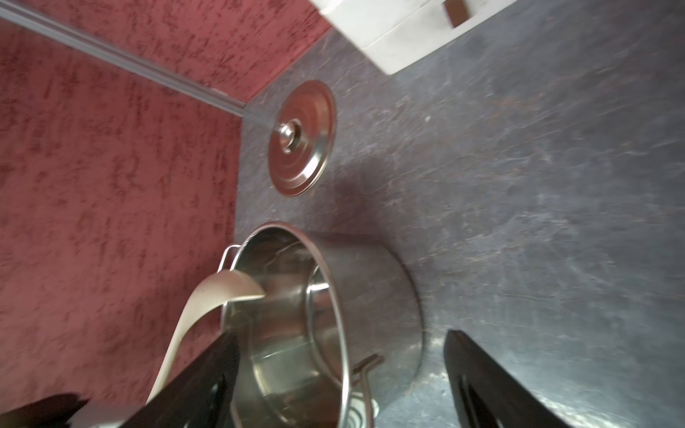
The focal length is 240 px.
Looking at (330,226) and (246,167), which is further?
(246,167)

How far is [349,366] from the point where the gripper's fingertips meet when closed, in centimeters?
13.2

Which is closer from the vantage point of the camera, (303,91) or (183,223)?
(303,91)

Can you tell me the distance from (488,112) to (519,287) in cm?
19.9

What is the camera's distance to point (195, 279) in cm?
74.0

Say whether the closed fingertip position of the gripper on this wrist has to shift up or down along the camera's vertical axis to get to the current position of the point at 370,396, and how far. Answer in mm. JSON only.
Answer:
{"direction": "down", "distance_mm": 110}

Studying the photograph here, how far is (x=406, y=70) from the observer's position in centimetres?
39.5

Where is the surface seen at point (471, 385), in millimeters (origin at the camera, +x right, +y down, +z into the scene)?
(43, 53, 78)

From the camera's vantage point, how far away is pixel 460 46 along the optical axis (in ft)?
1.10

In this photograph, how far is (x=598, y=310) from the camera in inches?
8.68

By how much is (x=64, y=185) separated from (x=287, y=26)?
636 mm

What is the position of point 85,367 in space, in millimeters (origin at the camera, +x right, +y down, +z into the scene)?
(-592, 347, 562)

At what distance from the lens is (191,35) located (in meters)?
0.60

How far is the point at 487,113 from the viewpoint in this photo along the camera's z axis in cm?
30.4

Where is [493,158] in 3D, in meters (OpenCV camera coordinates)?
(0.190, -0.058, 0.294)

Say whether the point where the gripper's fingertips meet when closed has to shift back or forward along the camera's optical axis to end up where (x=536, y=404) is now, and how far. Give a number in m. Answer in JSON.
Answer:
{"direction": "back", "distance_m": 0.035}

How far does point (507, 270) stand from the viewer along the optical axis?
0.27m

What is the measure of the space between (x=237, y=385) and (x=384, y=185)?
0.36 m

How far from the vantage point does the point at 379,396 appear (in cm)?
25.2

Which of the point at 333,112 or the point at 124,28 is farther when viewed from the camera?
the point at 124,28

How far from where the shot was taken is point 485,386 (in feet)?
0.23

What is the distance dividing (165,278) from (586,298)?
86.9 centimetres

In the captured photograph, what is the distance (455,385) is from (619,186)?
0.870 ft

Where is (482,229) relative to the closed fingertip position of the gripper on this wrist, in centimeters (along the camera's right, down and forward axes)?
(17.5, -2.7, 19.8)

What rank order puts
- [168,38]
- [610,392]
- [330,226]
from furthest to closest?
[168,38] → [330,226] → [610,392]

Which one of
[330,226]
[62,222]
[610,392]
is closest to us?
[610,392]

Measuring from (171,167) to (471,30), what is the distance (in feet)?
2.62
